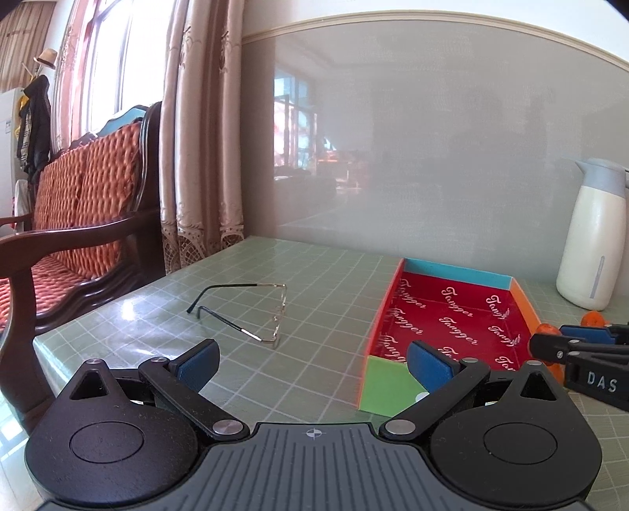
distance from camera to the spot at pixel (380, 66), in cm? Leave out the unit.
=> 48.3
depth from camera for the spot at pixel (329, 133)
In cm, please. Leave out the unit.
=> 57.8
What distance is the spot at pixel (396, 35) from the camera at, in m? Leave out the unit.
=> 0.441
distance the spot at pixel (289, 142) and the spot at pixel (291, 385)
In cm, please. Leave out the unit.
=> 55.1
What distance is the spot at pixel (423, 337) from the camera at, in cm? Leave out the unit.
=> 30.3
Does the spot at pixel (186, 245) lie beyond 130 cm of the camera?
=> Nope
